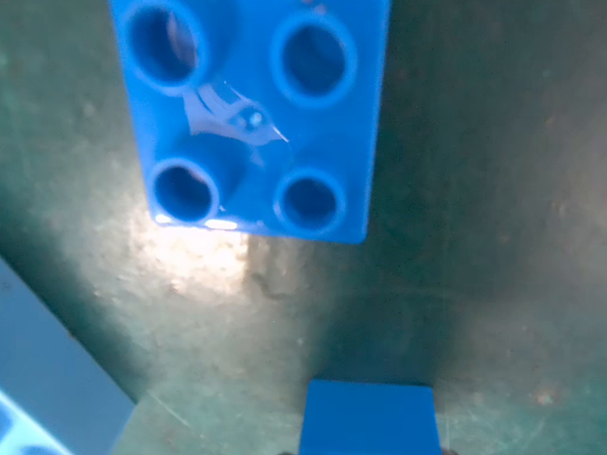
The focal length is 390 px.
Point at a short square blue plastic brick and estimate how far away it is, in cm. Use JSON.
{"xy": [251, 50], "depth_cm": 5.1}
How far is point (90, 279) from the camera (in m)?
0.090
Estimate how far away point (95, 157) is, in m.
0.076
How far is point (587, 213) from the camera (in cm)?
8.0
